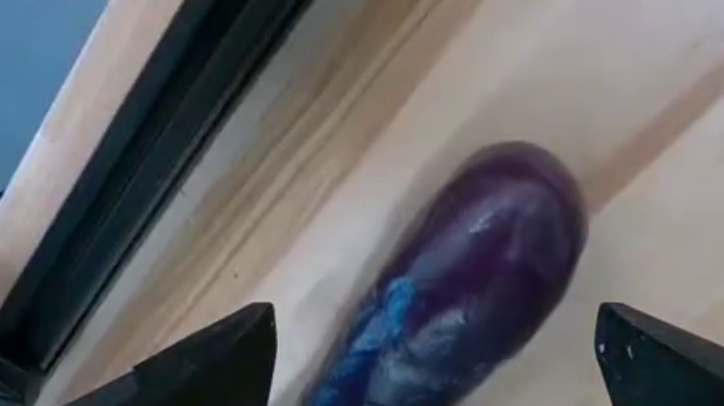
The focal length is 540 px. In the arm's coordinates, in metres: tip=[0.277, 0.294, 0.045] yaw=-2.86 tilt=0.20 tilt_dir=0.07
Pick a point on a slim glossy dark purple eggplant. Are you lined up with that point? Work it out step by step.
Slim glossy dark purple eggplant: pixel (430, 341)
Going straight down, the gripper lands at: (451, 298)
Offset right in the picture ≈ -0.004 m
Offset up in the picture ≈ -0.011 m
Picture right, in the arm's axes = (cos(yaw), sin(yaw)) = (cos(-2.86), sin(-2.86)) = (-0.961, -0.278)
Picture up, in the arm's axes = (-sin(yaw), cos(yaw)) = (0.278, -0.961)
Move = offset right × picture right + offset up × picture up = -0.004 × (-0.961, -0.278) + (-0.011) × (0.278, -0.961) = (0.001, 0.012) m
Target = tip + move = (0.277, 0.294) + (0.001, 0.012) = (0.278, 0.306) m
Length of the move = √(0.001² + 0.012²) = 0.012 m
Lined up (within 0.02 m)? 0.012 < 0.02, so yes
